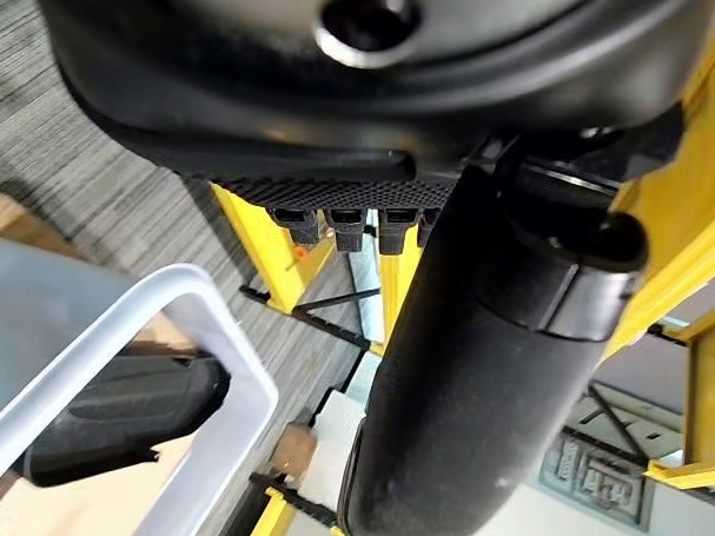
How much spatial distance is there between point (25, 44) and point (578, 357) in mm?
816

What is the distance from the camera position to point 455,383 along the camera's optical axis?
0.07m

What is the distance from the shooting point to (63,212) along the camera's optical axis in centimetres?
68.4

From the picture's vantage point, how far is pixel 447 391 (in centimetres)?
6.6

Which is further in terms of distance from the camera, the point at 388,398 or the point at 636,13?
the point at 388,398

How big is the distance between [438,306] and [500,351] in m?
0.01

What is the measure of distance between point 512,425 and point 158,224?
0.95 m

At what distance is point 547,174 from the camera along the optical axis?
0.180 ft

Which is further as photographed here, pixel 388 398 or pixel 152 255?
pixel 152 255

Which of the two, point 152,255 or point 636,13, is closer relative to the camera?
point 636,13

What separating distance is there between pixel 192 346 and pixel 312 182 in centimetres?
51.0

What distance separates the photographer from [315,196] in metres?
0.09

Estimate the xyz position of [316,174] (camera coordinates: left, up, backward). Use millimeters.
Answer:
(7, 16, -65)

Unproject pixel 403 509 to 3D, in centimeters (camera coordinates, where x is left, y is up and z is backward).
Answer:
(-1.1, -5.6, -8.1)

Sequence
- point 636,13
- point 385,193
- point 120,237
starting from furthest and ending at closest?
point 120,237
point 385,193
point 636,13

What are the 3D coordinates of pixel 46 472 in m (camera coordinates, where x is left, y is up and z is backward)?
(0.310, -0.205, -0.365)

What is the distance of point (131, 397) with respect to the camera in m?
0.44

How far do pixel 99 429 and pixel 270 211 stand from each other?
42.8 cm

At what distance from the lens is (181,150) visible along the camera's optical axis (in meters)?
0.06

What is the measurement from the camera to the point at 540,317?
0.183 ft

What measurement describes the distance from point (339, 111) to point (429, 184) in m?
0.03

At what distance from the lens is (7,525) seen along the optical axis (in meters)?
0.37

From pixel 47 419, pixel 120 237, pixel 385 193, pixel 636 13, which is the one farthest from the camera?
pixel 120 237
